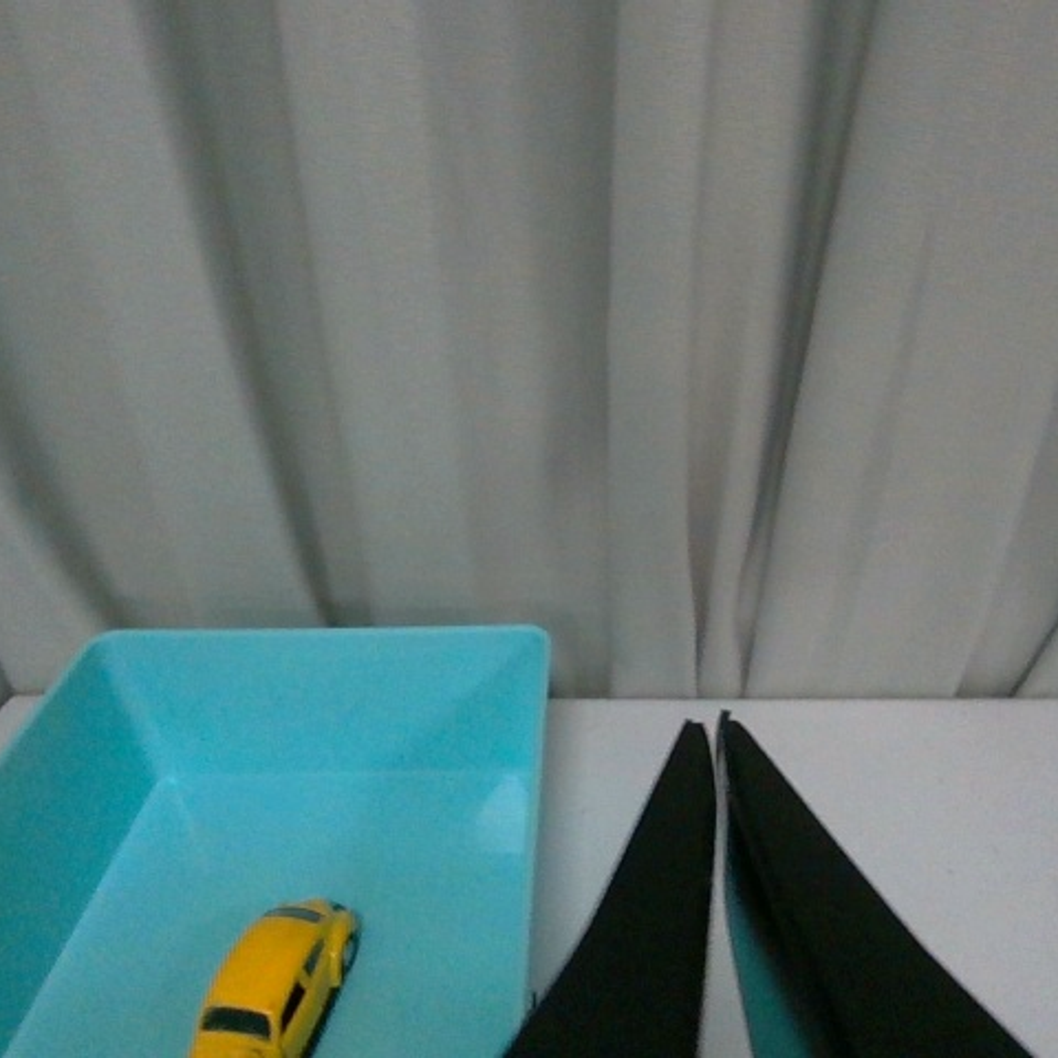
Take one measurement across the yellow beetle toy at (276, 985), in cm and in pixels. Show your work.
Physical size ≈ 5.0 cm
Opposite edges: (226, 962), (328, 1010)
Apparent size = √((328 − 226)² + (1010 − 962)²) = 113 px
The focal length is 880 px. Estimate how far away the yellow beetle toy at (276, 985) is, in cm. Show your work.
Distance from the camera = focal length × physical size / apparent size = 880 × 5.0 / 113 = 38.9 cm
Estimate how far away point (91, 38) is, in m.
0.338
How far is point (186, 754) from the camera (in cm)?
49.7
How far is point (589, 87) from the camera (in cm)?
36.8
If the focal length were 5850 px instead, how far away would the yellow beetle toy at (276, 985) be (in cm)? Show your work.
Distance from the camera = focal length × physical size / apparent size = 5850 × 5.0 / 113 = 258.8 cm
